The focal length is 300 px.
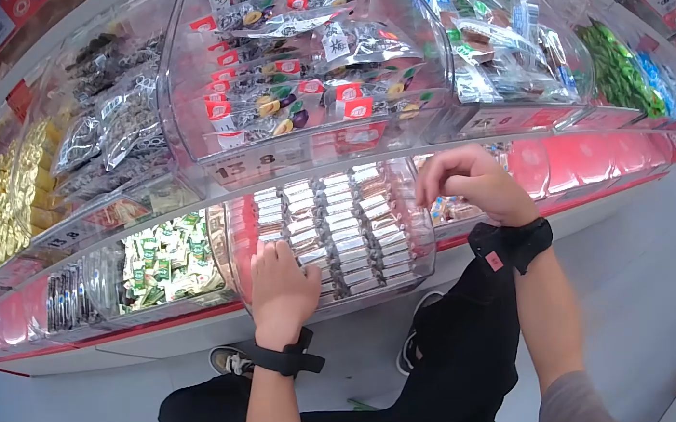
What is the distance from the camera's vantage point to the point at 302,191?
47.5cm

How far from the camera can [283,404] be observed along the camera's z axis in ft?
0.87

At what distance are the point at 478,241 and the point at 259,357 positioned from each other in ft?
0.88

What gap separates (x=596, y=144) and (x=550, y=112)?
539 millimetres

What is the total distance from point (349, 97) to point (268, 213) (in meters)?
0.29

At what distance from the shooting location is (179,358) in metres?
0.74

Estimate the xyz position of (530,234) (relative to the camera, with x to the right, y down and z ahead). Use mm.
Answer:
(196, 20, 255)

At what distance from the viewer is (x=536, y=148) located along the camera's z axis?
1.651 ft

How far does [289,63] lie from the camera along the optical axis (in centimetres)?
28.2

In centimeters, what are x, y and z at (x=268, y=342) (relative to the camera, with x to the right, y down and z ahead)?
(-7.9, 13.9, 29.3)

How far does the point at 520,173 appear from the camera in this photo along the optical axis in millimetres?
496

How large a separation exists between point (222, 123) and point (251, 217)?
0.24 meters

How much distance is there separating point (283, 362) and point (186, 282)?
0.800 ft

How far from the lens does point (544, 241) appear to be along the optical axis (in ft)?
0.83

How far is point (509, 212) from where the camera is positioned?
0.848ft

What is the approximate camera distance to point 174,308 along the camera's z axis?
1.259 ft

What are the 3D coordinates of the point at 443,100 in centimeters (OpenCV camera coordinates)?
(10.0, -11.1, 26.5)
